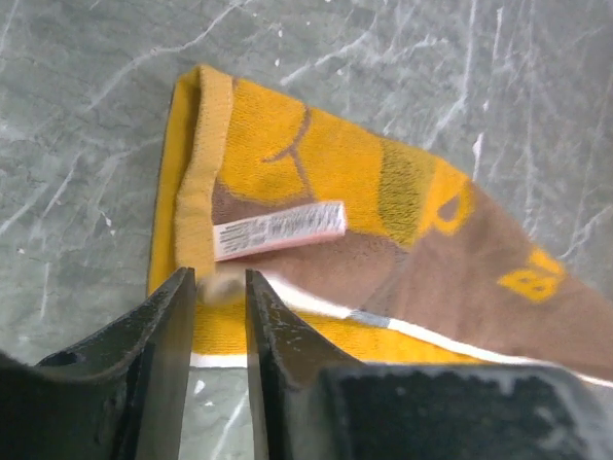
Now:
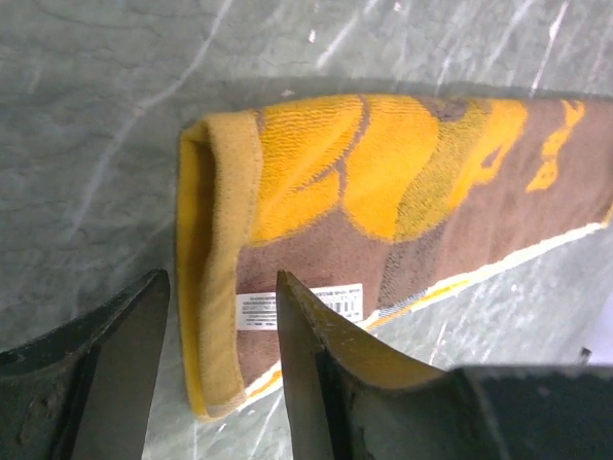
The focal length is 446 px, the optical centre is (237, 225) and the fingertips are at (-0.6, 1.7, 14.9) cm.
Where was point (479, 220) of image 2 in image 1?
[440, 273]
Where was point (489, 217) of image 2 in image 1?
[450, 280]
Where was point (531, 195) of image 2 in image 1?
[501, 289]
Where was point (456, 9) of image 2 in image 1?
[387, 95]
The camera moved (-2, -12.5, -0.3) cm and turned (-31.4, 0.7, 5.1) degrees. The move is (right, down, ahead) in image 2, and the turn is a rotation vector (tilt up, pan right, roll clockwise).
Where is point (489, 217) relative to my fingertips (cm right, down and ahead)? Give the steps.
Match in image 1: (450, 280)
Lens distortion: small
With the camera's turn undone = (450, 280) rotated by (31.4, -0.7, -5.1) degrees = (457, 2)
Parallax in y = 2 − 217 = -215 px
Pixels from centre = 2 − 225 = -223 px
Depth = (focal length × move down − pixels from centre × move ahead) ÷ parallax = (446 × (-12.5) − (-223) × (-0.3)) ÷ (-215) = (-5575 − 66.9) ÷ (-215) = -5641.9 ÷ (-215) = 26.2 cm
Right of the camera ≈ 14.9 cm
Down from the camera ≈ -0.4 cm
From the fingertips = (right, down, depth) − fingertips = (14.9, -0.4, 26.2) − (-0.6, 1.7, 14.9) = (15.5, -2.1, 11.3) cm
Would closing now pinch that exact spot? no
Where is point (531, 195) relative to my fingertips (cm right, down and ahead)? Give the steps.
Match in image 1: (501, 289)
Lens distortion: small
With the camera's turn undone = (501, 289) rotated by (31.4, -0.7, -5.1) degrees = (511, 7)
Parallax in y = 7 − 195 = -188 px
Pixels from centre = 7 − 225 = -218 px
Depth = (focal length × move down − pixels from centre × move ahead) ÷ parallax = (446 × (-12.5) − (-218) × (-0.3)) ÷ (-188) = (-5575 − 65.4) ÷ (-188) = -5640.4 ÷ (-188) = 30.0 cm
Right of the camera ≈ 20.0 cm
Down from the camera ≈ -2.1 cm
From the fingertips = (right, down, depth) − fingertips = (20.0, -2.1, 30.0) − (-0.6, 1.7, 14.9) = (20.6, -3.8, 15.1) cm
Would closing now pinch that exact spot? no
